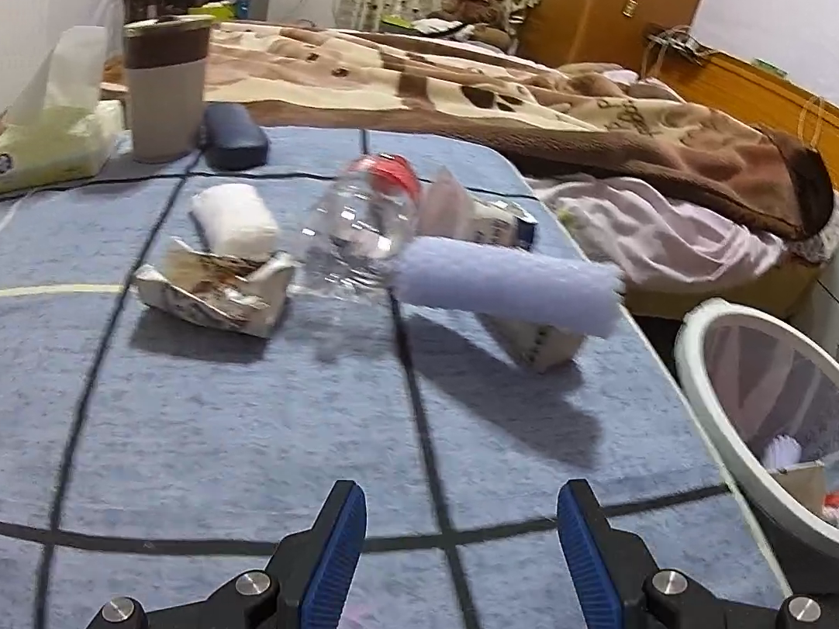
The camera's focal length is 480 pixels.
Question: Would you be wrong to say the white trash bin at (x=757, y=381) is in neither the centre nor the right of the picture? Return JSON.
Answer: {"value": "yes"}

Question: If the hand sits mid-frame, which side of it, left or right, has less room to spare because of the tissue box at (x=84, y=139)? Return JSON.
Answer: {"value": "left"}

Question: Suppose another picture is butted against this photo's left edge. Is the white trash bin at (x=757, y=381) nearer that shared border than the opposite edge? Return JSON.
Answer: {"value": "no"}

